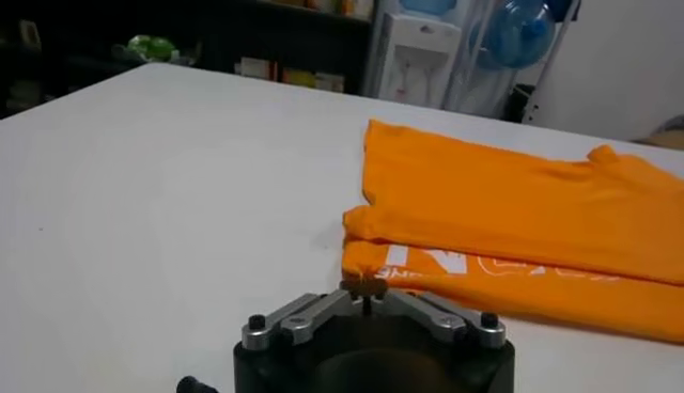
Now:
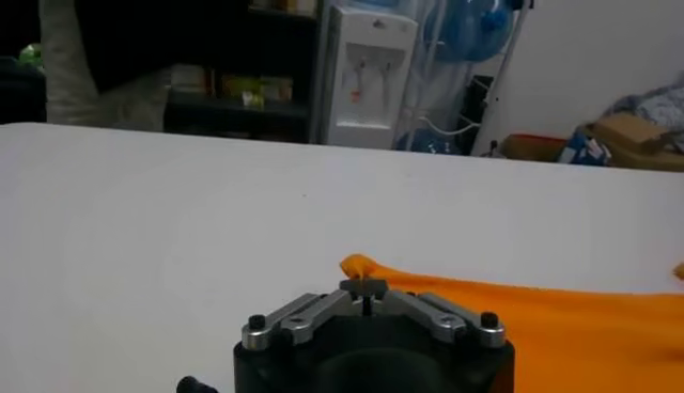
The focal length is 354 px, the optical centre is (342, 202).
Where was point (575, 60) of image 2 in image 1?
[624, 75]
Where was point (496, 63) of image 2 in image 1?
[536, 71]
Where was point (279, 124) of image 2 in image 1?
hidden
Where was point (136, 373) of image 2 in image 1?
[242, 166]
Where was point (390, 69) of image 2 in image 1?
[434, 71]
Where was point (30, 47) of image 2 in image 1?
[136, 37]
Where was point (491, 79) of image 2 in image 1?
[533, 88]
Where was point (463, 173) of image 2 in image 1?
[468, 124]
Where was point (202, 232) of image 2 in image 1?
[276, 125]
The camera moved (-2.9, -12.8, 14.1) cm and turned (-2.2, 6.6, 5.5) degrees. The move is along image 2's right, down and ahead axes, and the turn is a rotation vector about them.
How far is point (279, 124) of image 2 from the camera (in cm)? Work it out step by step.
Same point in image 1: hidden, so can't triangulate
Estimated depth: about 170.9 cm
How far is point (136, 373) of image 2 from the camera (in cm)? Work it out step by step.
Same point in image 1: (242, 166)
Lens distortion: small
With the camera's turn undone = (242, 166) rotated by (2.2, -6.6, -5.5) degrees = (192, 163)
Parallax in y = 163 - 373 = -210 px
Pixels from centre = 163 - 202 = -39 px
Depth = (focal length * move down - pixels from centre * move ahead) / parallax = (354 * (-12.8) - (-39) * 14.1) / (-210) = (-4531.2 - (-549.9)) / (-210) = -3981.3 / (-210) = 19.0 cm
